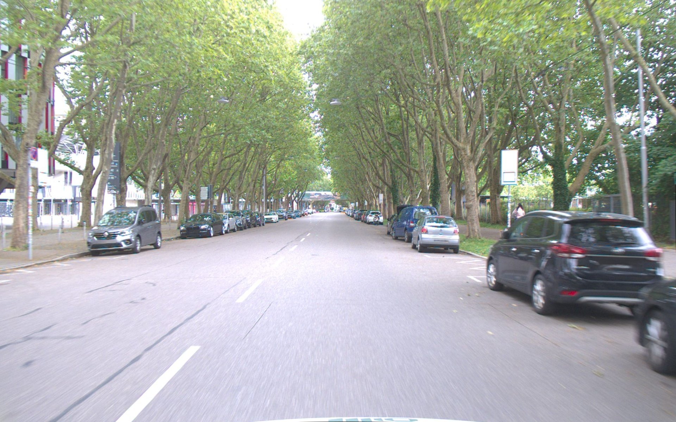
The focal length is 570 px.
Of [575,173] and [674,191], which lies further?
[575,173]

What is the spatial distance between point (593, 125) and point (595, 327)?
44.0 metres

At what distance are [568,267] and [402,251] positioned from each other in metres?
14.6

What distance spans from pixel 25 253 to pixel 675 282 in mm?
20603

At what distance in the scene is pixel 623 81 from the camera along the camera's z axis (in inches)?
1490

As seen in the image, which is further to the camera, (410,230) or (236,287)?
(410,230)

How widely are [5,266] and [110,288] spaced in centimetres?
844

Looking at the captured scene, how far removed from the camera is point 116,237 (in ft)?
71.2

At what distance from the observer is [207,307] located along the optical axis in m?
8.83

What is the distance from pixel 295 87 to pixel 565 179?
26010 millimetres

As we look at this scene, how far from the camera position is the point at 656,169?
25519 mm

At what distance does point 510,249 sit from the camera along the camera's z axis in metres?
10.9

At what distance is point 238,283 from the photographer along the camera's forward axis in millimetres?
11808

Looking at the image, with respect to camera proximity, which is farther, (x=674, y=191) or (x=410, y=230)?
(x=410, y=230)

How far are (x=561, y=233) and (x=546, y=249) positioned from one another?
346 mm

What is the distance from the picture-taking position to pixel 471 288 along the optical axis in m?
11.8

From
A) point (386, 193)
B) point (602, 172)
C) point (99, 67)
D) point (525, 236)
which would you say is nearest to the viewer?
point (525, 236)

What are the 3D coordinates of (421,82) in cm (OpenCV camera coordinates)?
(396, -606, 2876)

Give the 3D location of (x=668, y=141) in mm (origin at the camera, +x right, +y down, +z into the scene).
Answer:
(15521, -2995, 27189)

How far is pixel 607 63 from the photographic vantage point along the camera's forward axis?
1313cm

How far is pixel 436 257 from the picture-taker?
20.1 meters

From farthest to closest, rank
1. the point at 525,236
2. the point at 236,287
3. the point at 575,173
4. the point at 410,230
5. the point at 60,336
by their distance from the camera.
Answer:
the point at 575,173 → the point at 410,230 → the point at 236,287 → the point at 525,236 → the point at 60,336

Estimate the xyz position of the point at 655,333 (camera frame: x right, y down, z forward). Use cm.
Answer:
(336, 129, 612)
